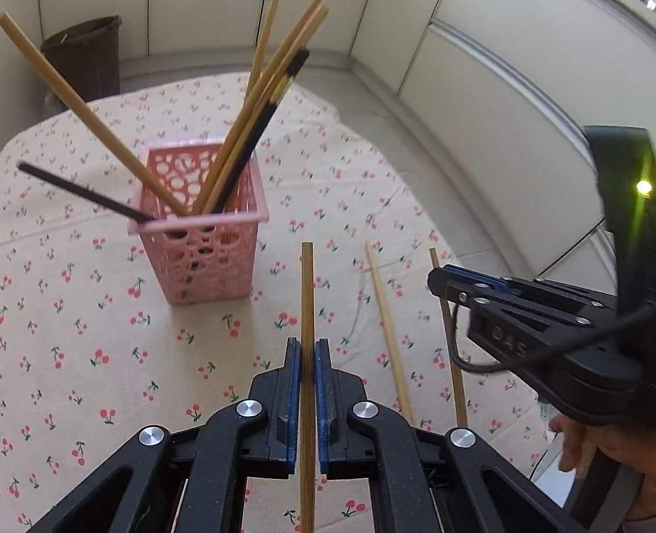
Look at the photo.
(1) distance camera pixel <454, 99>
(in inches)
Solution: 29.6
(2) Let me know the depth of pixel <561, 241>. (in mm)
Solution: 567
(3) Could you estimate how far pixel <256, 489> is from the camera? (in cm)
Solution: 17.1
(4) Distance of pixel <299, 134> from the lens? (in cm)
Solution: 37.3
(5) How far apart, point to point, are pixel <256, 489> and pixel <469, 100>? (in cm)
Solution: 92.2
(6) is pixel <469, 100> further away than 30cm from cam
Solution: yes
